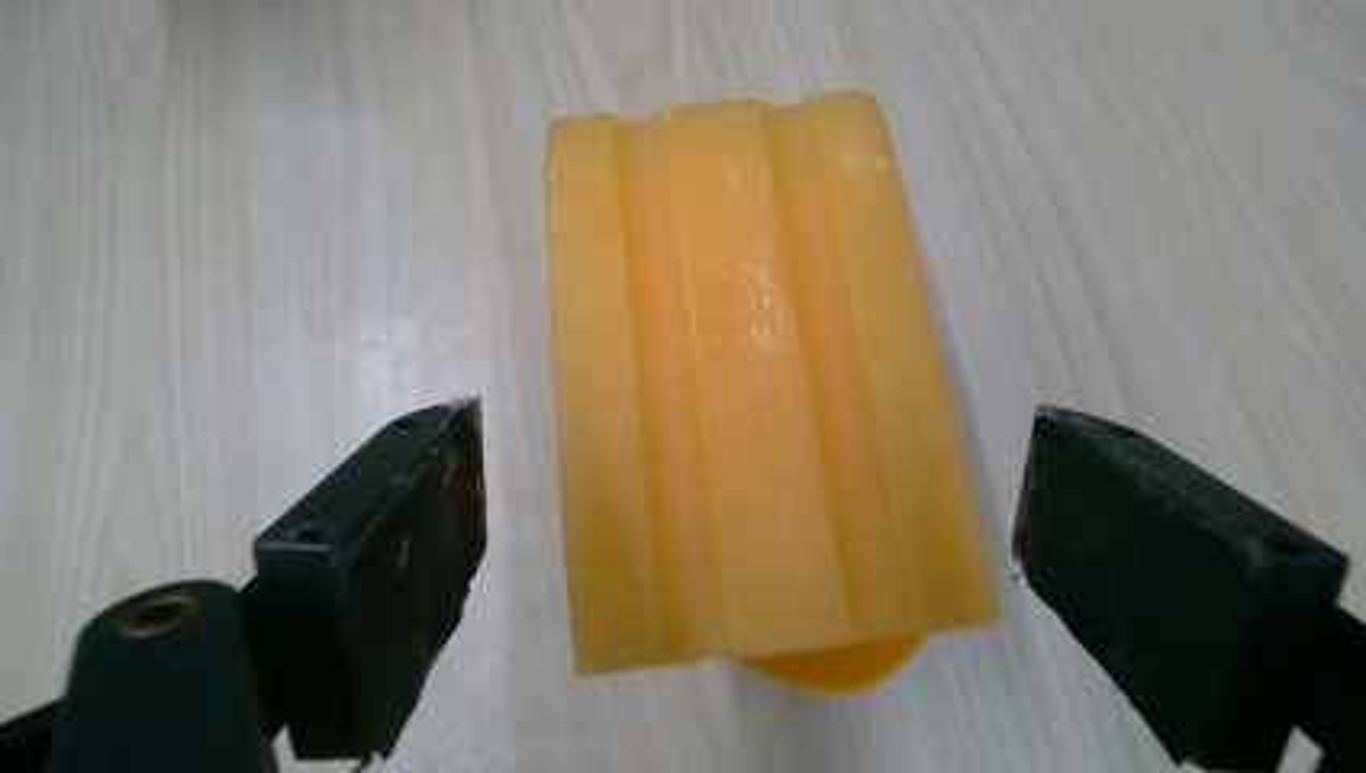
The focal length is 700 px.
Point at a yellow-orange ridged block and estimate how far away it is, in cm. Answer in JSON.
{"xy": [771, 513], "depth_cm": 11.9}
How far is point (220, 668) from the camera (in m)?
0.055
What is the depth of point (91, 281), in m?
0.229
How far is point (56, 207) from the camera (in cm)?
23.8
